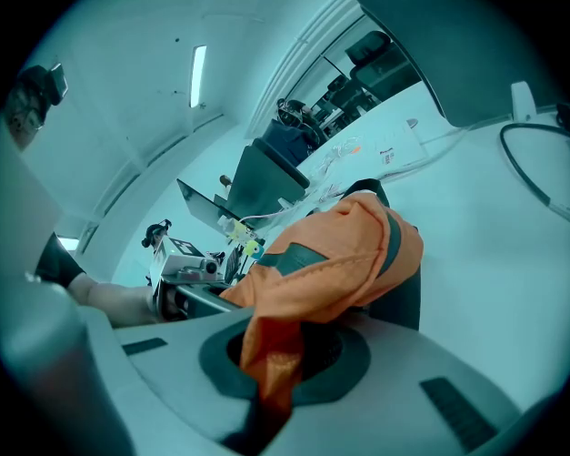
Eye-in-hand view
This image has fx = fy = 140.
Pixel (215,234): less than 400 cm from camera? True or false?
True
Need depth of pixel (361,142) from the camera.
About 34.6 cm
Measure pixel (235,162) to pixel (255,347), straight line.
About 349.4 cm
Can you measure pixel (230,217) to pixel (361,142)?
About 55.5 cm
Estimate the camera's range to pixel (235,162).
About 295.1 cm
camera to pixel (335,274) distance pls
About 6.3 cm
